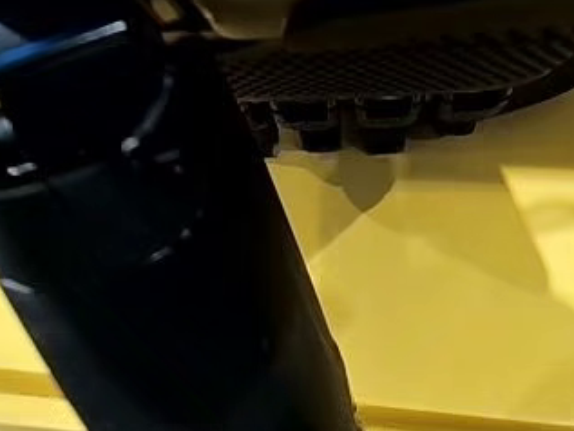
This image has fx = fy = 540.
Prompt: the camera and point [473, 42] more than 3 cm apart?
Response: yep

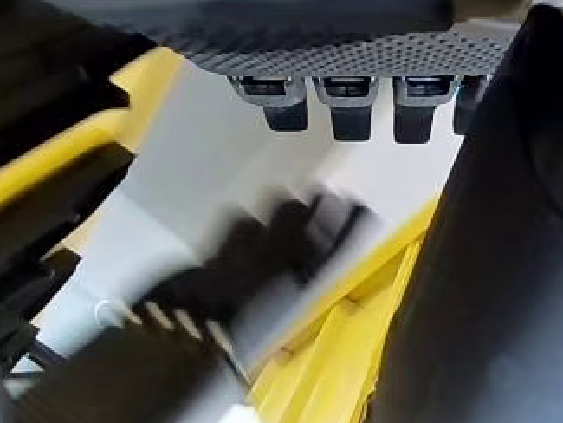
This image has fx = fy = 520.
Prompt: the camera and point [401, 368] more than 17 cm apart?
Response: nope

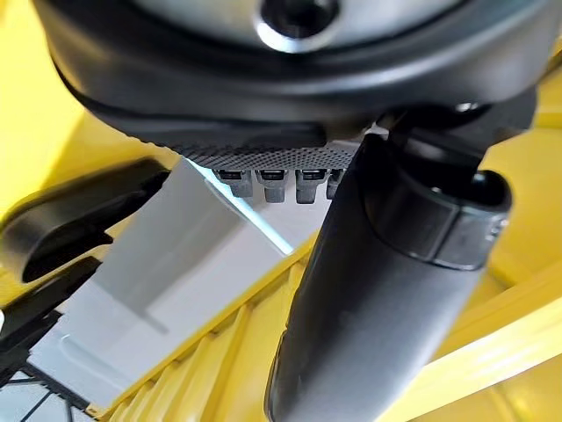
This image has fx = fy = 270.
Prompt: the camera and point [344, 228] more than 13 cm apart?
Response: nope

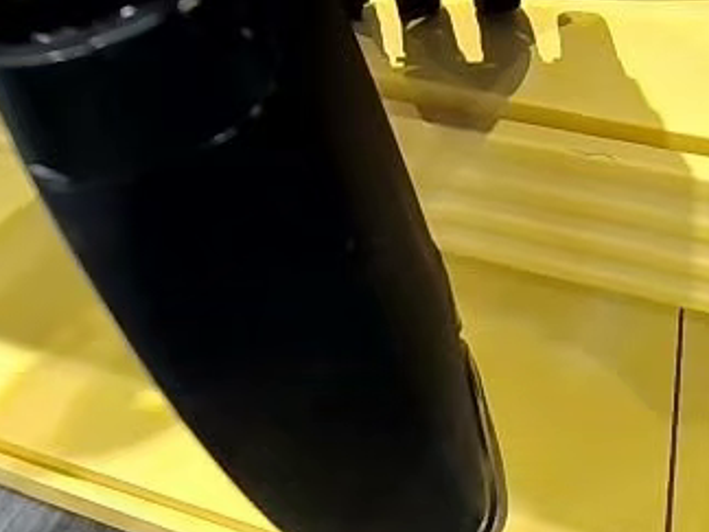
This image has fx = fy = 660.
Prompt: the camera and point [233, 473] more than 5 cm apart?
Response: yep

